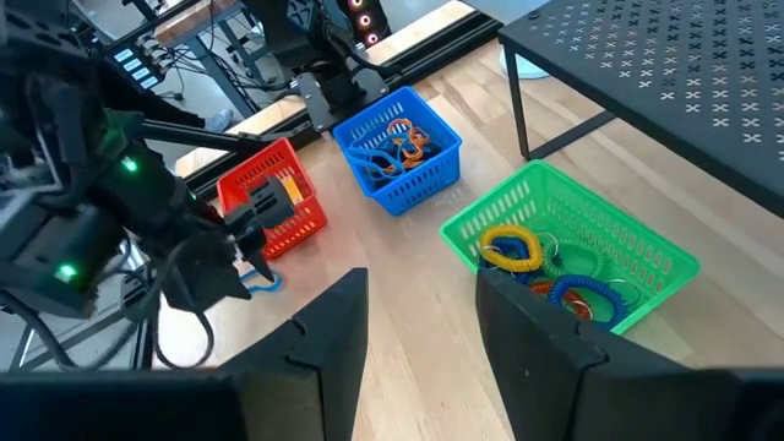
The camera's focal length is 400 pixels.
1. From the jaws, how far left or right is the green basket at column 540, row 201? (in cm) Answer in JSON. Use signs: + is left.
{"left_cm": -12.9}
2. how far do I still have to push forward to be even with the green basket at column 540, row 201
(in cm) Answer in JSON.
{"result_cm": 25.8}
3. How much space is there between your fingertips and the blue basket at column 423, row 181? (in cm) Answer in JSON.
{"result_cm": 32.1}
